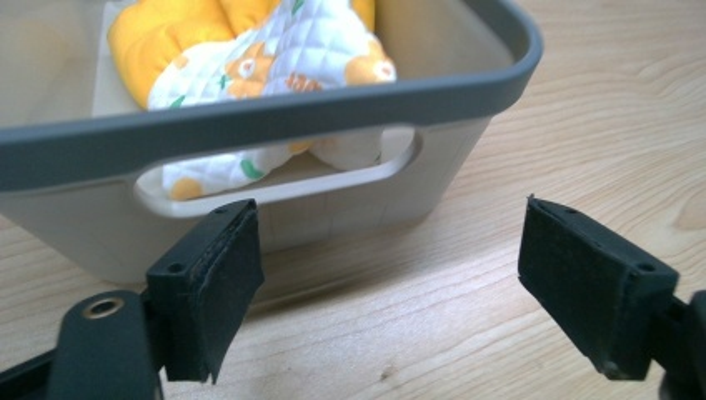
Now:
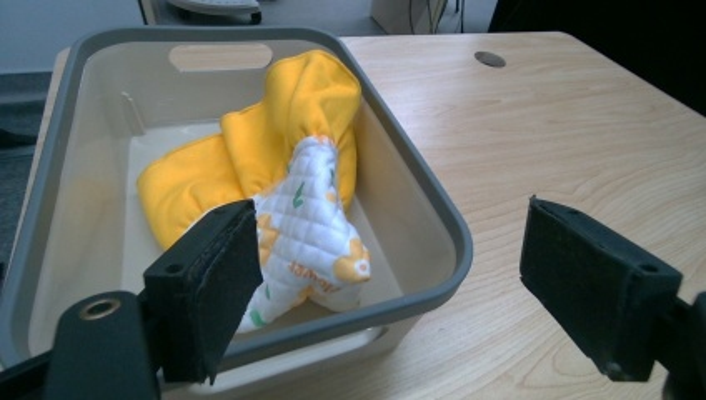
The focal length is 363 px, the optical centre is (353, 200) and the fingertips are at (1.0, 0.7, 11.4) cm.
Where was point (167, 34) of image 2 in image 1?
out of view
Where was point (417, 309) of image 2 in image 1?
[469, 105]
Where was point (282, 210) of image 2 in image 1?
[279, 32]
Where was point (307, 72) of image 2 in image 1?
out of view
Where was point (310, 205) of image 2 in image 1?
[313, 2]
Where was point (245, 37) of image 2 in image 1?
out of view
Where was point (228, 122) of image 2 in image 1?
out of view
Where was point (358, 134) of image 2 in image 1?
out of view
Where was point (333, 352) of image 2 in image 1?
[347, 183]
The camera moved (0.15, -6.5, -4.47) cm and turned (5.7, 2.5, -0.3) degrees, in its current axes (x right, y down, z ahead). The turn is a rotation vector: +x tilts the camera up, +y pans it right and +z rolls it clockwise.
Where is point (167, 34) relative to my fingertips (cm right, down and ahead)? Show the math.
Match in image 1: out of view, so can't triangulate
Depth ≈ 28.0 cm
Right of the camera ≈ -14.5 cm
Down from the camera ≈ -13.0 cm
From the fingertips = (right, down, depth) - fingertips = (-14.5, -13.0, 28.0) - (1.0, 0.7, 11.4) = (-15.5, -13.7, 16.6) cm
Would the fingertips close on that exact spot? no
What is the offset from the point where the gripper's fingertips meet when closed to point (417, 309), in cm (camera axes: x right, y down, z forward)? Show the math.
Match in image 1: (469, 105)
Lens distortion: small
With the camera's turn undone = (469, 105) rotated by (-5.7, -2.5, 0.3) degrees = (450, 144)
Disparity in y = 144 - 309 = -165 px
Pixels from centre = 144 - 200 = -56 px
Depth = (focal length · move down - pixels from centre · move ahead) / disparity = (363 · (-6.5) - (-56) · (-4.47)) / (-165) = (-2359.5 - 250.32) / (-165) = -2609.82 / (-165) = 15.8 cm
Right of the camera = (x - centre x) · depth / focal length = (417 - 353) · 15.8 / 363 = 2.8 cm
Down from the camera = (y - centre y) · depth / focal length = (309 - 200) · 15.8 / 363 = 4.7 cm
From the fingertips = (right, down, depth) - fingertips = (2.8, 4.7, 15.8) - (1.0, 0.7, 11.4) = (1.8, 4.0, 4.4) cm
Would the fingertips close on that exact spot? no
